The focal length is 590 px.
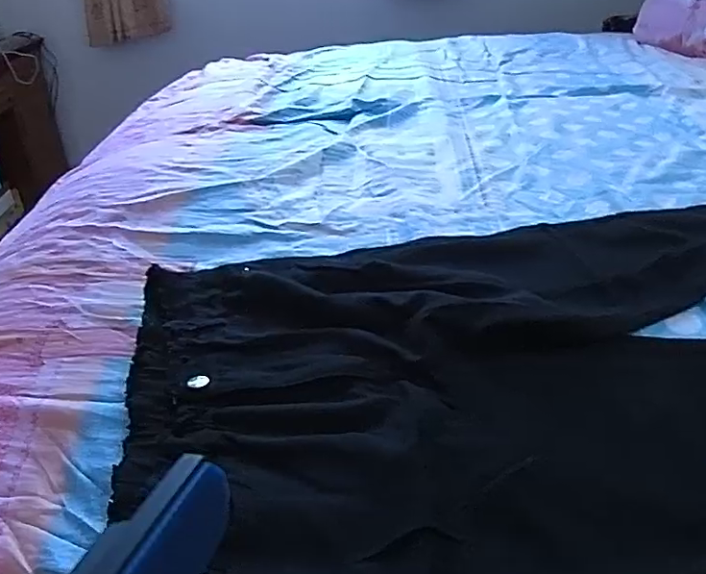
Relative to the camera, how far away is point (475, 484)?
340mm

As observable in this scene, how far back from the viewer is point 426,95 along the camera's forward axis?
3.428ft

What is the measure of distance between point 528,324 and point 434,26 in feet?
7.19

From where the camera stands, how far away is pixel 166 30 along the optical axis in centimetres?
224.4

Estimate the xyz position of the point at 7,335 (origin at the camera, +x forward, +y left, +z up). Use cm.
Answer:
(52.3, 35.6, -4.6)

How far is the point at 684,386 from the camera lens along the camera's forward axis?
370mm

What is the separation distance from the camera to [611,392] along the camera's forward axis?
0.38 meters

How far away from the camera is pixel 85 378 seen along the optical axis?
0.47 metres

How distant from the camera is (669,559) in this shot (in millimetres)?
273

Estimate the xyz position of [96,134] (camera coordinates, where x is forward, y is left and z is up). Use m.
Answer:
(2.503, 1.221, 0.695)

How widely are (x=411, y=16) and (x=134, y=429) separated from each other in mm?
2267

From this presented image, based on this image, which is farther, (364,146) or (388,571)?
(364,146)

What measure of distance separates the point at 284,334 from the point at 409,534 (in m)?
0.21

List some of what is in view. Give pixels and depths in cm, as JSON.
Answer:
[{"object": "black pants", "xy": [485, 403], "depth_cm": 39.2}, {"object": "bed", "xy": [485, 134], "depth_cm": 84.1}]

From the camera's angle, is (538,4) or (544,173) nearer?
(544,173)

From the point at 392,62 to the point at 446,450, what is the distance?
116.2 cm

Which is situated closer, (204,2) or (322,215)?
(322,215)

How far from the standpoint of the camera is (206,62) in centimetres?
237.4
